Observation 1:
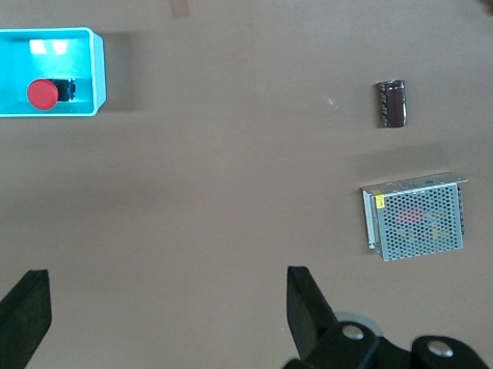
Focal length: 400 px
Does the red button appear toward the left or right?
Left
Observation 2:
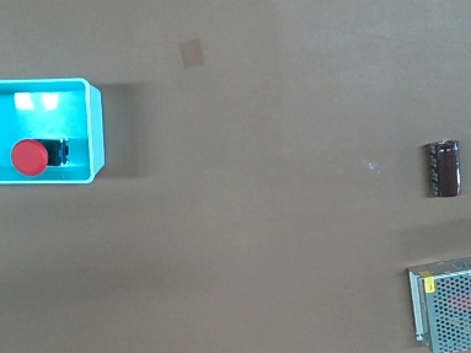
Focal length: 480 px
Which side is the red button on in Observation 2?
Left
